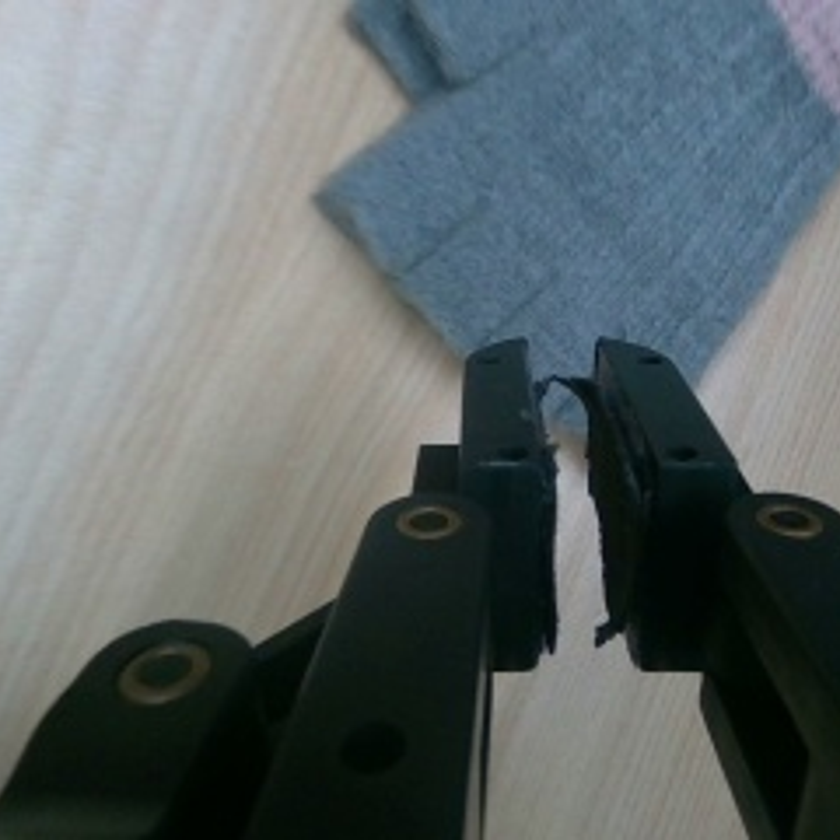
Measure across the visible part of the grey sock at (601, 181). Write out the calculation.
True size: about 8.4 cm
Endpoints: (508, 59), (720, 338)
Apparent size = sqrt((720 - 508)^2 + (338 - 59)^2) = 350 px
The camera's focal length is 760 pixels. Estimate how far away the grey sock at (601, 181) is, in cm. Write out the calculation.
Depth = focal length * true size / apparent size = 760 * 8.4 / 350 = 18.2 cm
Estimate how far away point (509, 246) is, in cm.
17.7
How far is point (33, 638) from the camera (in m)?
0.15
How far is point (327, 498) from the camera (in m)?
0.17
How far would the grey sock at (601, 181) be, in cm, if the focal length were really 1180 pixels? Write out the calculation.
Depth = focal length * true size / apparent size = 1180 * 8.4 / 350 = 28.3 cm
